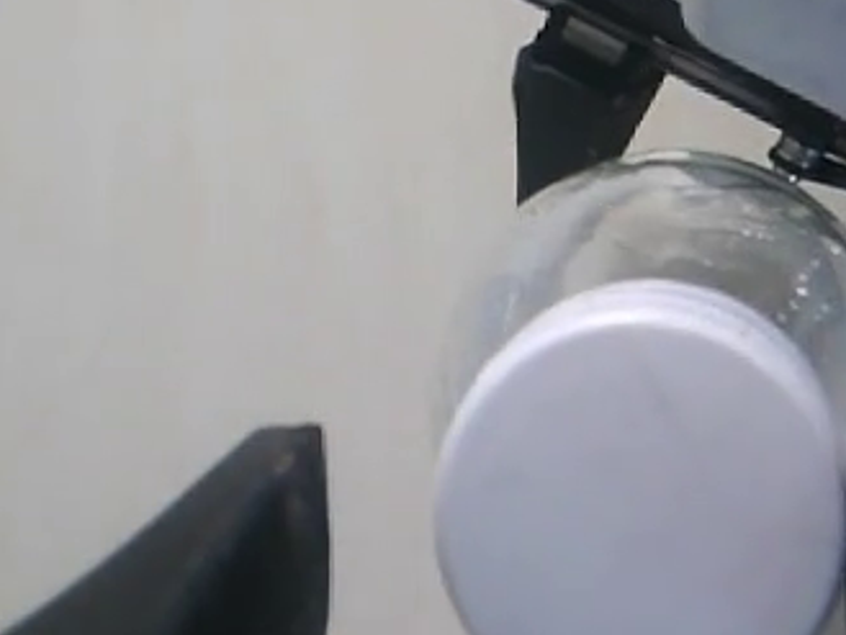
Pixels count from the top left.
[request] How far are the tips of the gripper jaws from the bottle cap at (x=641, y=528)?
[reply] Looks like 0.005 metres.
